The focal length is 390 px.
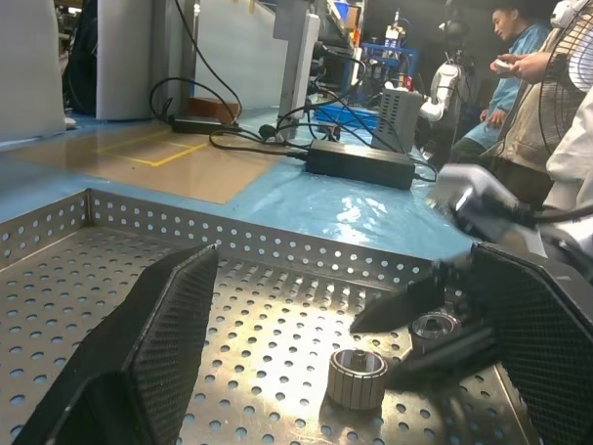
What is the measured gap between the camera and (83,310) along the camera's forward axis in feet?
0.845

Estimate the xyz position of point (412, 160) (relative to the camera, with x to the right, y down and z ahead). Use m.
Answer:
(0.212, -0.112, 0.696)

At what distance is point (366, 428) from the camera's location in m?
0.205

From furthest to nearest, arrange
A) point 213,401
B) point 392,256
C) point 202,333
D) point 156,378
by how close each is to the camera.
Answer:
point 392,256 > point 213,401 > point 202,333 > point 156,378

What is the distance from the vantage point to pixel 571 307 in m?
0.065

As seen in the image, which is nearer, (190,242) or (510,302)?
(510,302)

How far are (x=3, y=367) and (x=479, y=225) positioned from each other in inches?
10.77

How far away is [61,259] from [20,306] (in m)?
0.063

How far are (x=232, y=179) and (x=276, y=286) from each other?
0.297m

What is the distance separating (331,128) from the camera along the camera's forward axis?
1.046m

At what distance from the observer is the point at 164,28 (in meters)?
0.831

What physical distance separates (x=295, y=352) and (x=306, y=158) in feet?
1.833

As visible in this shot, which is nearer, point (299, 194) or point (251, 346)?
point (251, 346)

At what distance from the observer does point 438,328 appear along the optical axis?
0.829 feet

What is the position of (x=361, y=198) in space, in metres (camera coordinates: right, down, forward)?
(0.099, -0.036, 0.578)

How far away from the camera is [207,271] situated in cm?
9.4

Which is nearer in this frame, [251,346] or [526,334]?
[526,334]

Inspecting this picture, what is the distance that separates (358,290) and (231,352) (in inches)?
5.12

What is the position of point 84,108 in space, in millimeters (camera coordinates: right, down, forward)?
(-449, -242, 812)

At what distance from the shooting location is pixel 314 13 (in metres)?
0.814

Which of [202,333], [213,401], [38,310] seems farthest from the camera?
[38,310]

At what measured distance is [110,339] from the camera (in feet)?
0.205

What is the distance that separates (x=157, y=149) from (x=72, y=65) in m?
0.294
